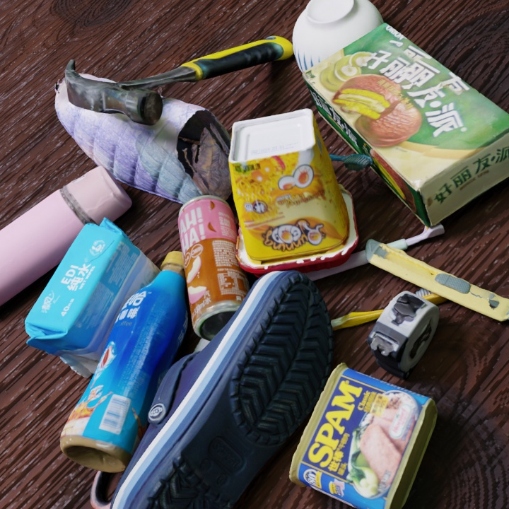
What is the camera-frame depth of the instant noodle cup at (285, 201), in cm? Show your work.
Edges: (302, 109), (302, 272)
Actual size across the view ≈ 15.2 cm
Size in the image = 272 − 109 = 163 px
Focal length ≈ 650 px
Depth = focal length × actual size ÷ size in the image = 650 × 15.2 ÷ 163 = 60.6 cm
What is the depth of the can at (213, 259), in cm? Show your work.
Edges: (198, 196), (217, 333)
Actual size across the view ≈ 13.4 cm
Size in the image = √((217 − 198)² + (333 − 196)²) = 138 px
Depth = focal length × actual size ÷ size in the image = 650 × 13.4 ÷ 138 = 63.1 cm
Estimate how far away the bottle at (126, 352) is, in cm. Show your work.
Edges: (181, 253), (81, 464)
Actual size across the view ≈ 21.7 cm
Size in the image = √((181 − 81)² + (464 − 253)²) = 233 px
Depth = focal length × actual size ÷ size in the image = 650 × 21.7 ÷ 233 = 60.5 cm
